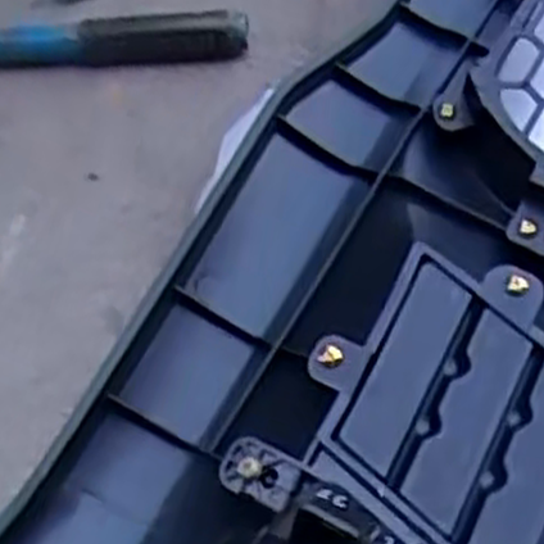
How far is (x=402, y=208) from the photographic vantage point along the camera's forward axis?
1.691 ft

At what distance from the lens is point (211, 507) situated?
45.2cm

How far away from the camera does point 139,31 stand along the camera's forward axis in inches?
25.00

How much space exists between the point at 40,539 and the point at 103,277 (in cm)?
17.3

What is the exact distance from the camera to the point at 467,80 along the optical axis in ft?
1.727

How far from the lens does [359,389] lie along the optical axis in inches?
17.31

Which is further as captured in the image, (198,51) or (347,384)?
(198,51)

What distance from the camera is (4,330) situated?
1.839ft

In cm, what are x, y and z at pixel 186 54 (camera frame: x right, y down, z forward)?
(-5.4, -13.6, 63.5)

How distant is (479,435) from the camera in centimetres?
43.1

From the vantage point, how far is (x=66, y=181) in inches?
23.60

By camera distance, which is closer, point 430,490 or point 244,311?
point 430,490

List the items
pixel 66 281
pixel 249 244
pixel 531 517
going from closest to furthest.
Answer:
pixel 531 517
pixel 249 244
pixel 66 281

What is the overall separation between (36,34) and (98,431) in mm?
303

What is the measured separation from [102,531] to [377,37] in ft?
1.034

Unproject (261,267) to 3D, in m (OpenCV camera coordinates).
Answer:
(-0.005, -0.002, 0.505)

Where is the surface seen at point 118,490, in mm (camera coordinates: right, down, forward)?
(-66, 94, 452)

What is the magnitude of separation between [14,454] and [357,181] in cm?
21.9

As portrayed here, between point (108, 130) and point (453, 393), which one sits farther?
point (108, 130)

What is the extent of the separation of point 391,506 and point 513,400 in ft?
0.231

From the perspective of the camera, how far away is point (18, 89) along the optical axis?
651mm

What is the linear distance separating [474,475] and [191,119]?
0.288 meters

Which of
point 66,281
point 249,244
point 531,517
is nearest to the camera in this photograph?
point 531,517
